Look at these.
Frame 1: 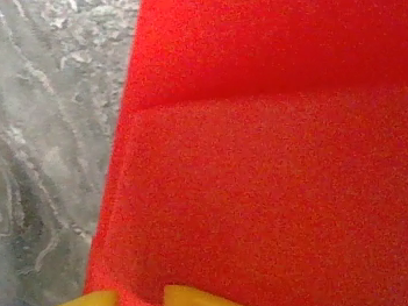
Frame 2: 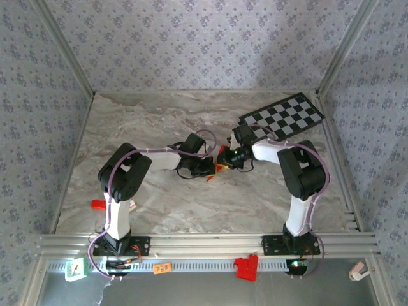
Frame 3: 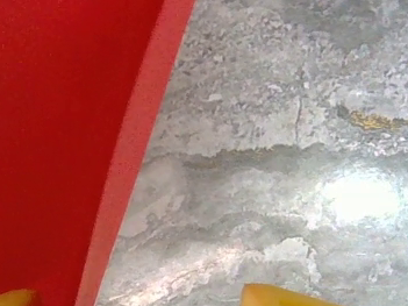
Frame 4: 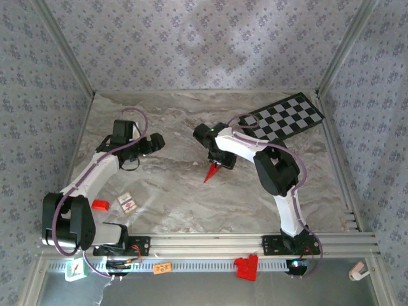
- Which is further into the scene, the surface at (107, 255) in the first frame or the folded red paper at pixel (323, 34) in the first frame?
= surface at (107, 255) in the first frame
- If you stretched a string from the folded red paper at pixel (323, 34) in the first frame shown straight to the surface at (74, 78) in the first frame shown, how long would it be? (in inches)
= 2.0
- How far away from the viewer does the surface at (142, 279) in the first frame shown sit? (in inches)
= 3.7
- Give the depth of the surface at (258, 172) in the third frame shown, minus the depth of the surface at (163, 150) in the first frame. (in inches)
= 1.5
